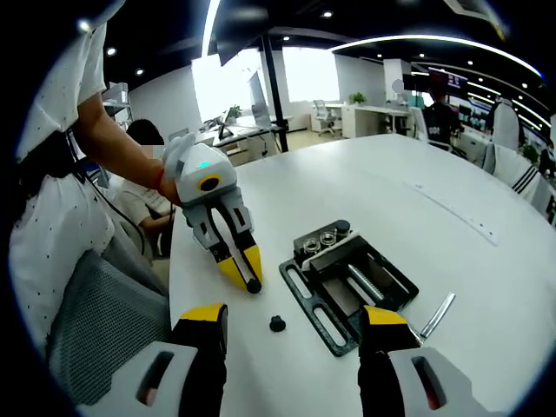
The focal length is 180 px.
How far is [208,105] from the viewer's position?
311.6 centimetres

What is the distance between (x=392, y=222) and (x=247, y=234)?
252 millimetres

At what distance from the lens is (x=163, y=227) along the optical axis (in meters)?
0.73

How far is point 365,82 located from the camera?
3.85 meters

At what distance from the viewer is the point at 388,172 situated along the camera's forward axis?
46.8cm

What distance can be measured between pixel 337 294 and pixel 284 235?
14.8 cm

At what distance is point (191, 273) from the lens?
0.27 m

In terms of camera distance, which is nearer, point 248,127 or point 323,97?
point 248,127

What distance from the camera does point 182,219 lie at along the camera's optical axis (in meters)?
0.41

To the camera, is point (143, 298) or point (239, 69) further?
point (239, 69)

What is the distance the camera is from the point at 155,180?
0.864 ft

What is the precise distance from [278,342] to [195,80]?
4.42 metres

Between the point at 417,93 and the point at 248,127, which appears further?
the point at 417,93

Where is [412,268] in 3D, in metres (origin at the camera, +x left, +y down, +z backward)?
(-0.182, 0.071, -0.216)

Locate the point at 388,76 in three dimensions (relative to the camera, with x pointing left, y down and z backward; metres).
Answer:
(-2.964, -4.148, -3.535)

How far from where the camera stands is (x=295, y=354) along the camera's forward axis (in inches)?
6.21

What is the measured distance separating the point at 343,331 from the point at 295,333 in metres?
0.05
